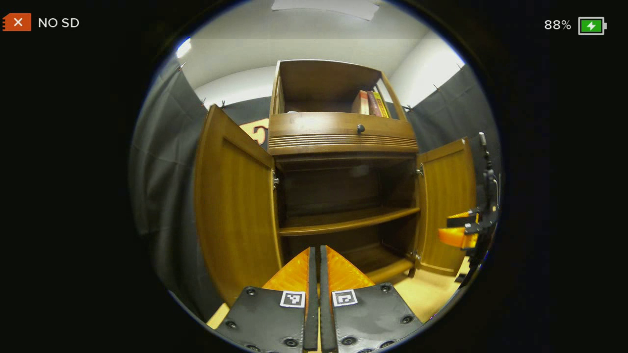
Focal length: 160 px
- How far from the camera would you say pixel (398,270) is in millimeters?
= 452
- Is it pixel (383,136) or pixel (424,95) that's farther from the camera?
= pixel (424,95)
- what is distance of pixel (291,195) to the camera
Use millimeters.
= 770
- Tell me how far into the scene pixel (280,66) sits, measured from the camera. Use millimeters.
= 558
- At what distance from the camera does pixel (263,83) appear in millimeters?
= 1432
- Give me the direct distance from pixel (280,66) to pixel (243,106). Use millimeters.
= 630
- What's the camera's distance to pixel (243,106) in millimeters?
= 1039
